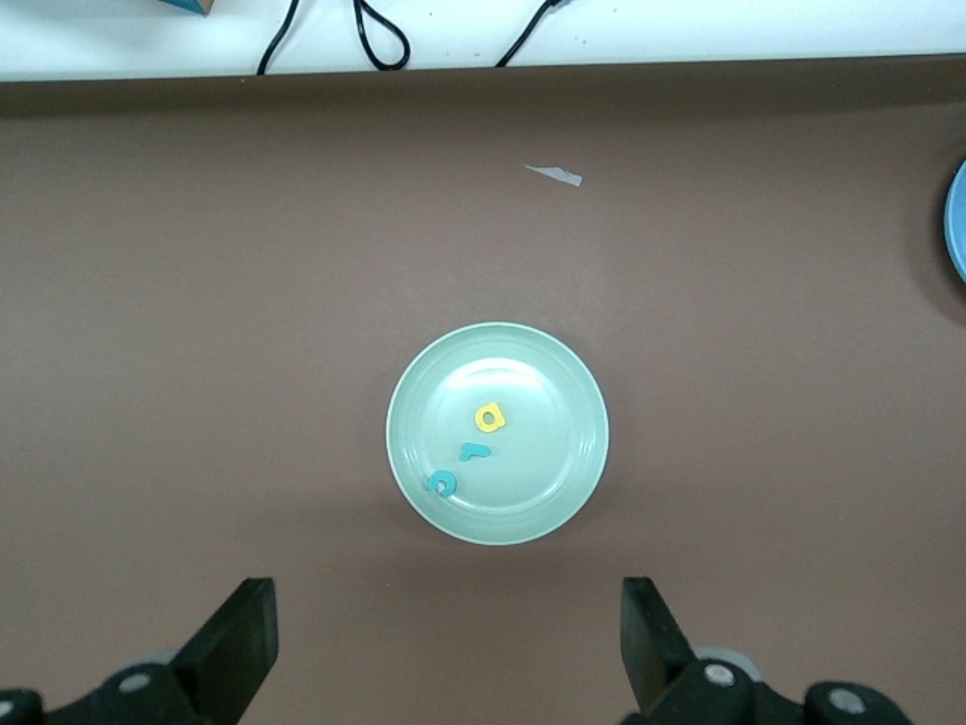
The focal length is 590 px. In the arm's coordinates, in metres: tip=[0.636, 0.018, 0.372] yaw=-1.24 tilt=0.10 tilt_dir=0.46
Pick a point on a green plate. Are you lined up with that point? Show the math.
Green plate: at (568, 391)
Where the gripper would land: (483, 441)
Gap right in the image ≈ 0.078 m
Gap up in the image ≈ 0.045 m
Image right, in the arm's axes = (cos(yaw), sin(yaw)) = (cos(-1.24), sin(-1.24)) = (0.325, -0.946)
Image up, in the arm's axes = (-sin(yaw), cos(yaw)) = (0.946, 0.325)
Move = gap right · image right + gap up · image up = 0.078 · (0.325, -0.946) + 0.045 · (0.946, 0.325) = (0.068, -0.059) m
New position = tip + move = (0.636, 0.018) + (0.068, -0.059) = (0.704, -0.041) m
Length of the move = √(0.068² + (-0.059)²) = 0.090 m
Lined up (within 0.02 m)? 0.090 ≥ 0.02, so no
